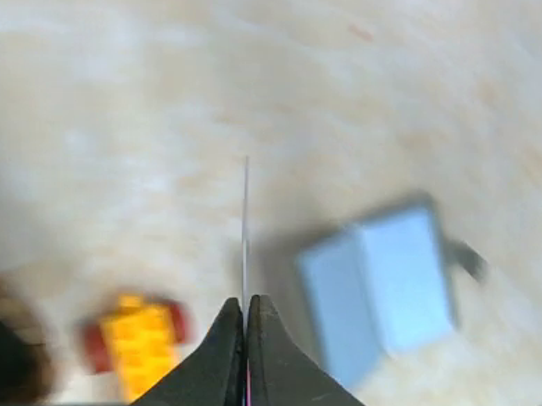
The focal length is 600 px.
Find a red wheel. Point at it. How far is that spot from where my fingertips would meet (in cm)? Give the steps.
Where the fingertips would meet: pixel (250, 310), depth: about 14.9 cm
Red wheel: pixel (91, 337), depth: about 34.5 cm
Forward = object depth - fingertip depth = 34.5 - 14.9 = 19.6 cm
Right of the fingertips: about -9.2 cm
Down from the fingertips: about 4.1 cm
Straight-line distance = sqrt(forward^2 + right^2 + down^2) = sqrt(19.6^2 + (-9.2)^2 + 4.1^2) = 22.0 cm
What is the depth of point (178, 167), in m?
0.369
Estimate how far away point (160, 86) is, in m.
0.363
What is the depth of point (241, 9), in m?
0.382
